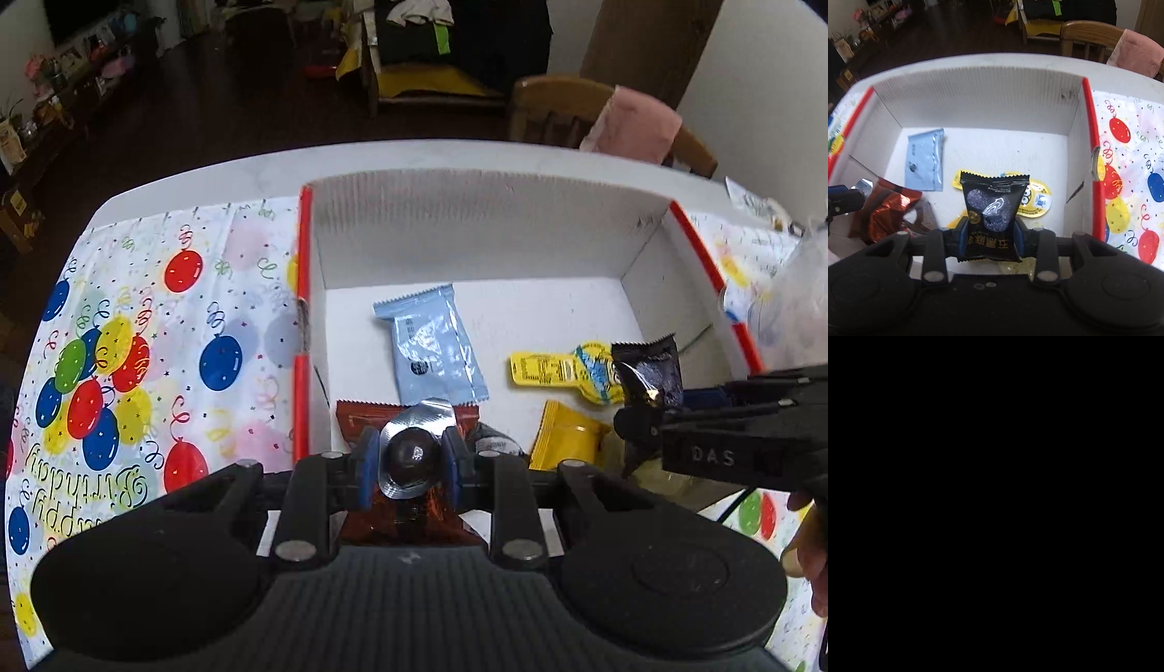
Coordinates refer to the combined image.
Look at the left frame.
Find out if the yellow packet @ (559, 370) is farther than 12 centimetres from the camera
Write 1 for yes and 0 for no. 1
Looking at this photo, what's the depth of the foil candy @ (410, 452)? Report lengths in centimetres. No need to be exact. Roughly 15 centimetres.
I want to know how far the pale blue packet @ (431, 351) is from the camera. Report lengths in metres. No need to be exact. The camera is 0.27 metres from the pale blue packet @ (431, 351).
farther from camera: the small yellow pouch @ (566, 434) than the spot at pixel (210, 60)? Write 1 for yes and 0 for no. 0
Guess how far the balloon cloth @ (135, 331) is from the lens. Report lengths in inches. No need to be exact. About 11 inches.
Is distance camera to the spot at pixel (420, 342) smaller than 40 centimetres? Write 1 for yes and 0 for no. 1
